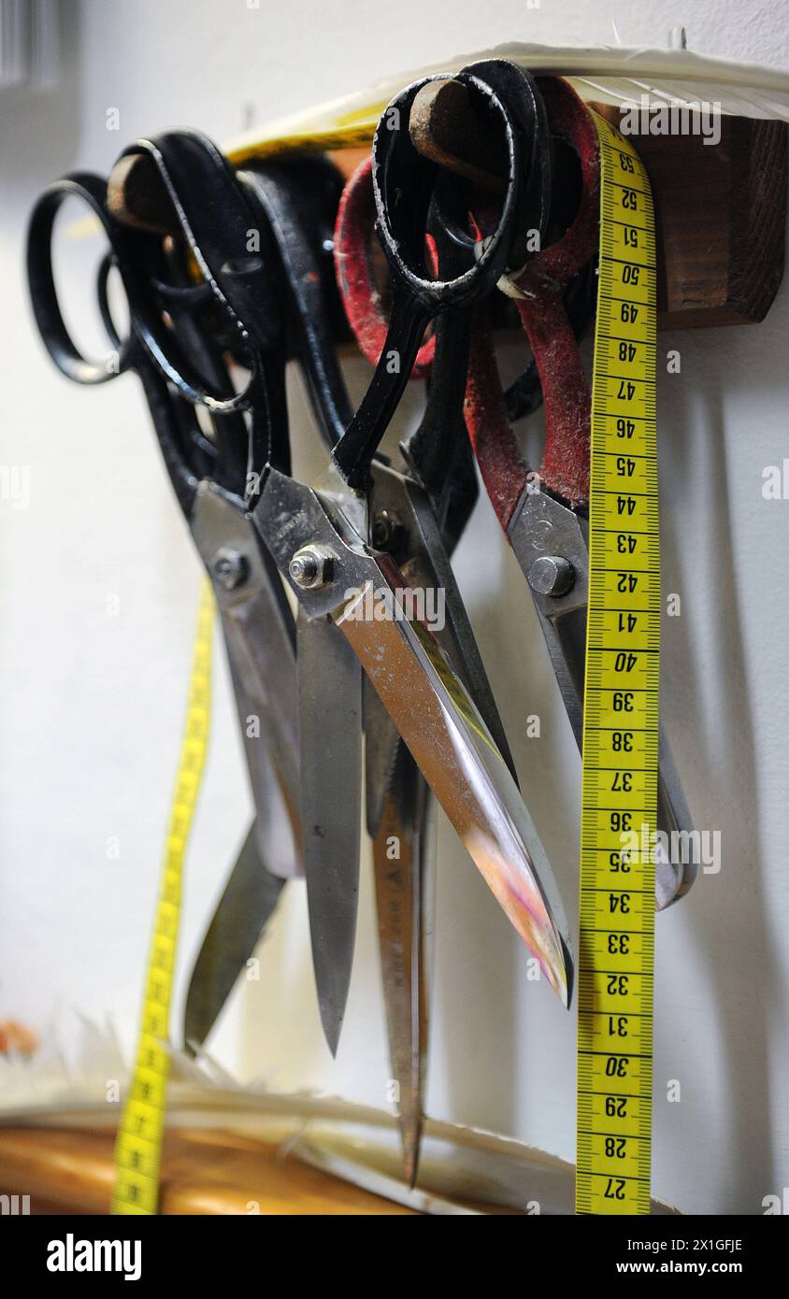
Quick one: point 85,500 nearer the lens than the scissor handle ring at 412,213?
nope
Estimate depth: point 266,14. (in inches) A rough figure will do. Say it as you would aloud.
twenty-two inches
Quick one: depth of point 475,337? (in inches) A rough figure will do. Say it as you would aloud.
nineteen inches
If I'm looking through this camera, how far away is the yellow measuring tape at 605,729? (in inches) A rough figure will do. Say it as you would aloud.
eighteen inches
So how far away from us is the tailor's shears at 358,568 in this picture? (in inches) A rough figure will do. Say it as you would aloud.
eighteen inches
